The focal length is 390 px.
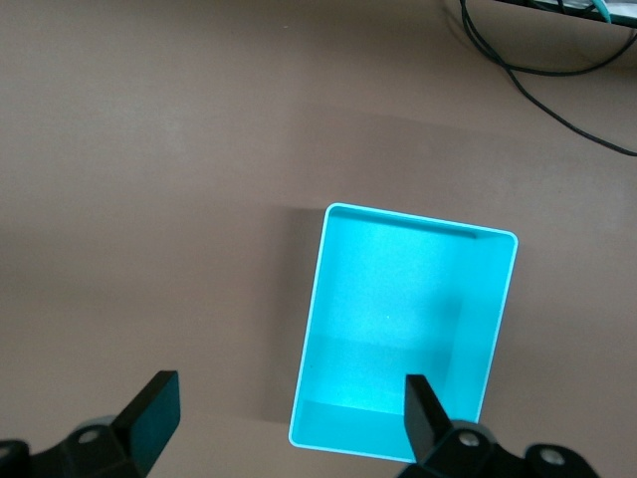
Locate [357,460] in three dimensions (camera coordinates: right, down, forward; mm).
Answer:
(59, 349, 607)

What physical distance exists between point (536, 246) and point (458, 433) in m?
0.553

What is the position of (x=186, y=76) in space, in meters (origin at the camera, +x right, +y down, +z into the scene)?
(-0.191, -0.233, 0.544)

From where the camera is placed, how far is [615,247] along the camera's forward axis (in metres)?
0.580

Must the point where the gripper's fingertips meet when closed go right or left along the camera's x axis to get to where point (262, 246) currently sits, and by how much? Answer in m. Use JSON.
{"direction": "left", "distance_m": 0.076}

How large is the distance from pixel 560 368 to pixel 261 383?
0.468 metres

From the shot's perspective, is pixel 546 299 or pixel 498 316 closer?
pixel 498 316

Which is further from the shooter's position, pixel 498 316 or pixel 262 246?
pixel 262 246

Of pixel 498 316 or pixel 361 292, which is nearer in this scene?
pixel 498 316

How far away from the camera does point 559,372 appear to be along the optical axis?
23.54 inches

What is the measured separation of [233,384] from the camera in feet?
1.938

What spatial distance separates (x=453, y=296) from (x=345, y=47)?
397mm

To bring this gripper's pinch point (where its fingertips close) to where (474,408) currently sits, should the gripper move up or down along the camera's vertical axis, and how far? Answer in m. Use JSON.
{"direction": "down", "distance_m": 0.165}

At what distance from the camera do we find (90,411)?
59.1 cm

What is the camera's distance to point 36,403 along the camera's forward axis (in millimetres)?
588

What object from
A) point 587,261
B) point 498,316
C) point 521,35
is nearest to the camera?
point 498,316

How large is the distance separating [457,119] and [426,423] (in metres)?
0.524

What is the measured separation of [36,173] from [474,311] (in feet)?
2.177

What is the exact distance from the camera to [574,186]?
0.569m

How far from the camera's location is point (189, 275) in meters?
0.572

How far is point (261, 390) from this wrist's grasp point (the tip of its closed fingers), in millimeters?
469

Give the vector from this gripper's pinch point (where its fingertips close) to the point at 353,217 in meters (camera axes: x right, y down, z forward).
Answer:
(0.059, -0.093, 0.402)

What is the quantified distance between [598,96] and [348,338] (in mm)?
511

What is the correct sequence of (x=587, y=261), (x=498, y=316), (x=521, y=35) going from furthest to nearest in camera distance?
1. (x=587, y=261)
2. (x=521, y=35)
3. (x=498, y=316)

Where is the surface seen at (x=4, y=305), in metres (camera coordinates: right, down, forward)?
(-0.474, 0.097, 0.571)

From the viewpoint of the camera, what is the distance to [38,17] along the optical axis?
532 millimetres

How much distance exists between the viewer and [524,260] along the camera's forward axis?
0.579 m
